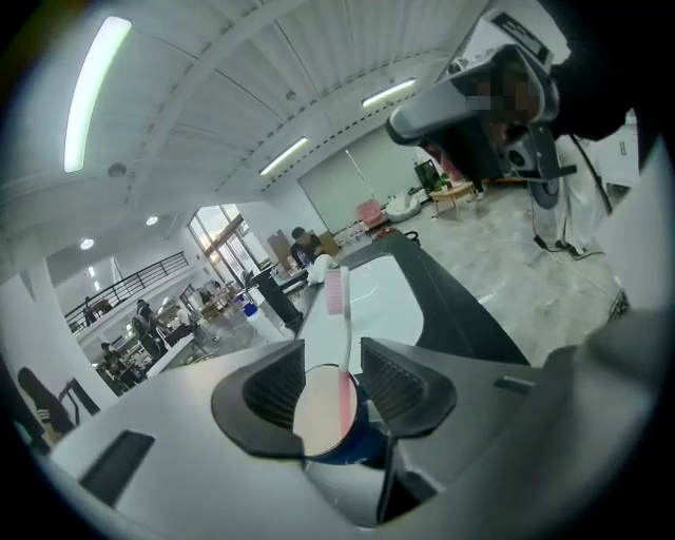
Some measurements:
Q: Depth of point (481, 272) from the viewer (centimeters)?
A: Roughly 117 centimeters.
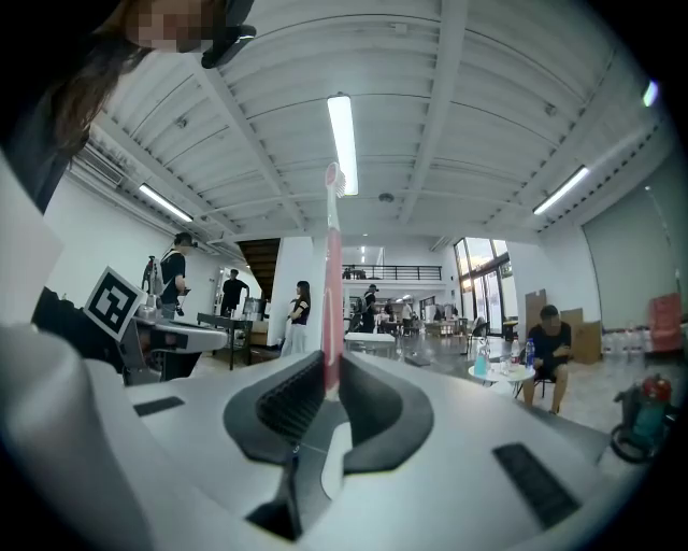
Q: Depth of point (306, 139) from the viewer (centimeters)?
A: Roughly 148 centimeters.
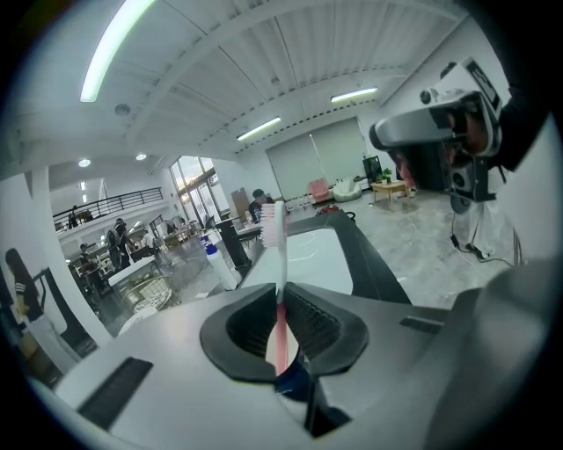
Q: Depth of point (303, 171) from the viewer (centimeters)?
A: Roughly 456 centimeters.
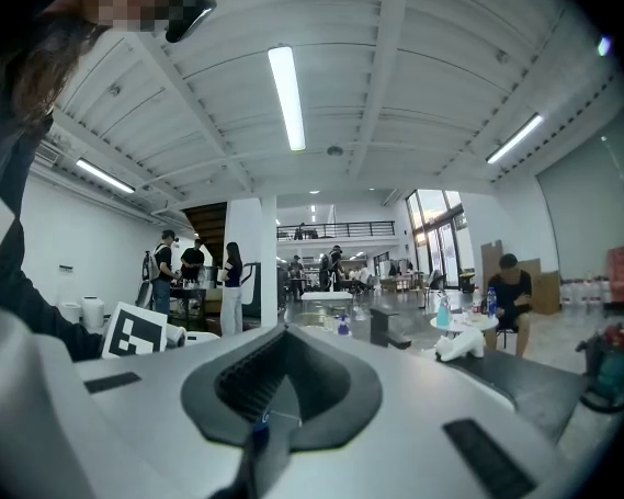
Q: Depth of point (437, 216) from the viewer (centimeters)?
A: Roughly 463 centimeters.
